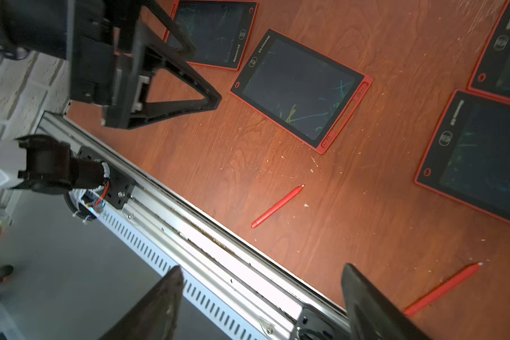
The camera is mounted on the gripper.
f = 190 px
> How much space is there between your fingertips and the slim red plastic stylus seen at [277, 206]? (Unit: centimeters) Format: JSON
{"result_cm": 23.9}
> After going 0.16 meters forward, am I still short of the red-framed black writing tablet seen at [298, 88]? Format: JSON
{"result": true}
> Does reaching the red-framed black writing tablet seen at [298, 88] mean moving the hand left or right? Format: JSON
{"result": "right"}
